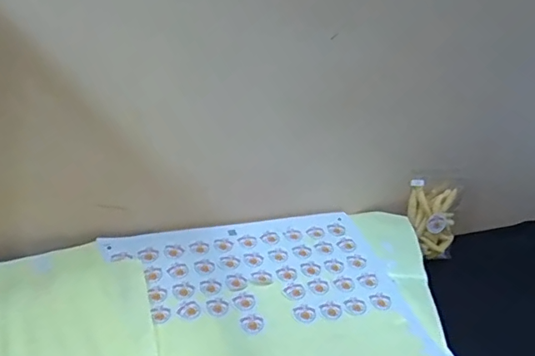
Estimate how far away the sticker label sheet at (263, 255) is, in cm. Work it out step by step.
Edges: (99, 240), (401, 304)
True span ~ 35.6 cm
Apparent span = sqrt((401 - 99)**2 + (304 - 240)**2) = 309 px
Focal length ~ 510 px
Distance from the camera = focal length * true span / apparent span = 510 * 35.6 / 309 = 58.8 cm
